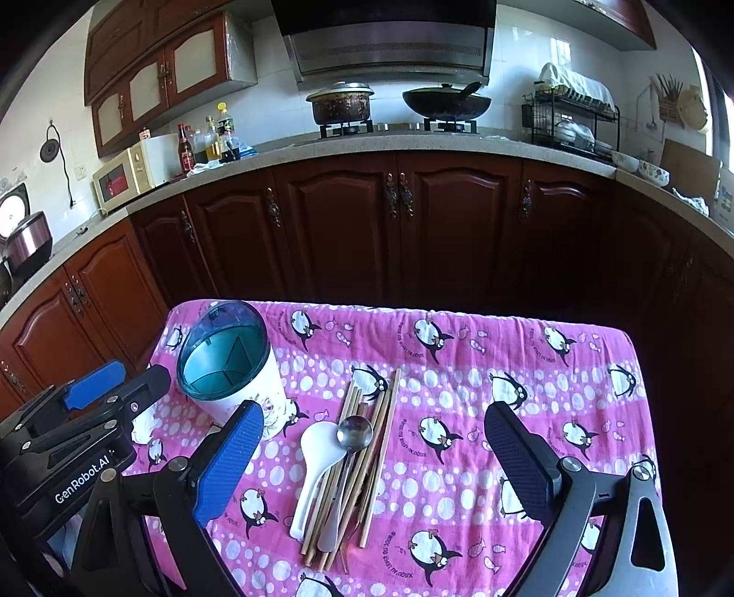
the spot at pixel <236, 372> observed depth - 12.6 in.
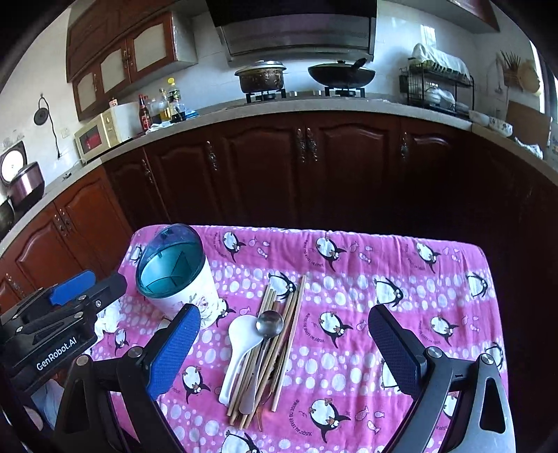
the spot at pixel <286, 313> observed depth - 13.2 in.
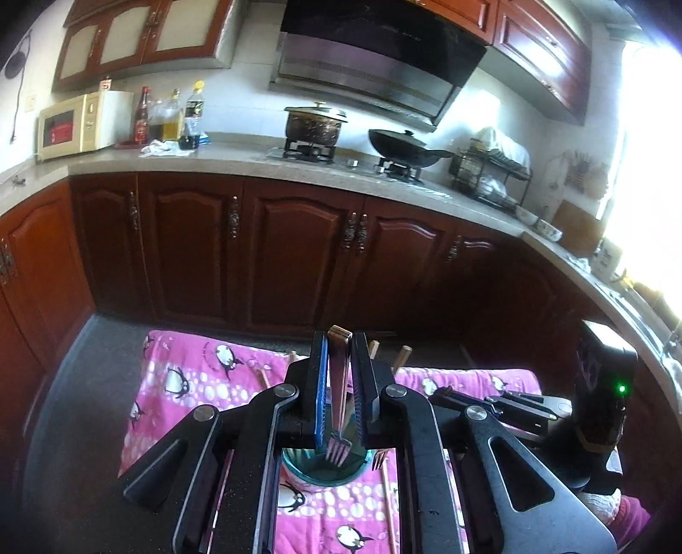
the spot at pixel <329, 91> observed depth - 40.6 in.
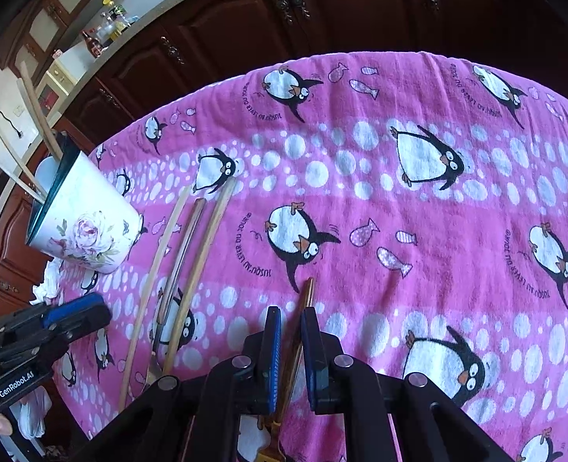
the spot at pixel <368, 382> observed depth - 2.4 in.
